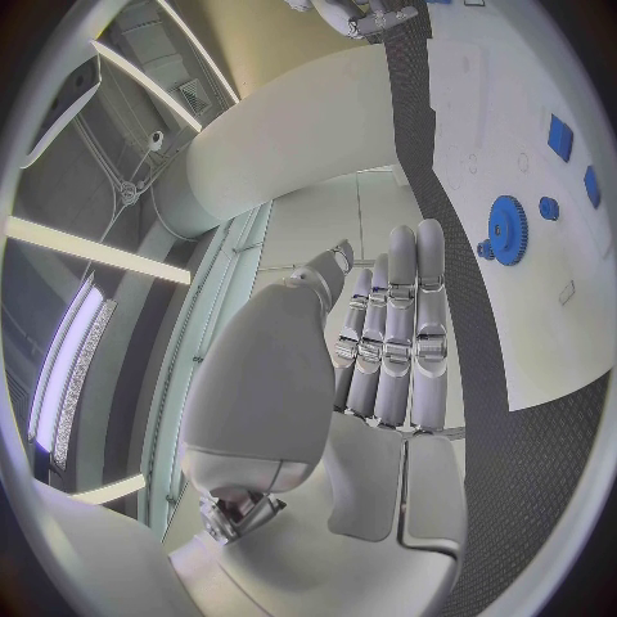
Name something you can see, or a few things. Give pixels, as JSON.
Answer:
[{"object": "gear", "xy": [507, 229]}]

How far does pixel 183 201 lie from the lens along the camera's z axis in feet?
4.256

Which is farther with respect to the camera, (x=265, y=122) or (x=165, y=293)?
(x=165, y=293)

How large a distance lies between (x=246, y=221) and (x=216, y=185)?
886mm

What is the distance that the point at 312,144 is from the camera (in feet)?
3.197

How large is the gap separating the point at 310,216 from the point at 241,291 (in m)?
0.899

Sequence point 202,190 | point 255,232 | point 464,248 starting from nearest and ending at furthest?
point 464,248 < point 202,190 < point 255,232

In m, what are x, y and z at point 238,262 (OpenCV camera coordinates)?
(-0.838, -0.437, 1.874)

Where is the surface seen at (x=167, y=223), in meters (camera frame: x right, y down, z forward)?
(-1.536, -0.749, 1.413)

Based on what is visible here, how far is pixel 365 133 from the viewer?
2.828ft

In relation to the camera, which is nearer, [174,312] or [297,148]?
[297,148]

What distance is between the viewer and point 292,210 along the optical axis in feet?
5.368

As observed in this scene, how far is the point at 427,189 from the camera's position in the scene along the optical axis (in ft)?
1.149

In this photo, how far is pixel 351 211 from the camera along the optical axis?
1.399m

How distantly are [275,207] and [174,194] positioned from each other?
106.1 centimetres

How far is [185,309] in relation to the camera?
4.576 ft

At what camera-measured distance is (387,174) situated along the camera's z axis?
1.479 metres

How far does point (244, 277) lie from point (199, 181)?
872 millimetres
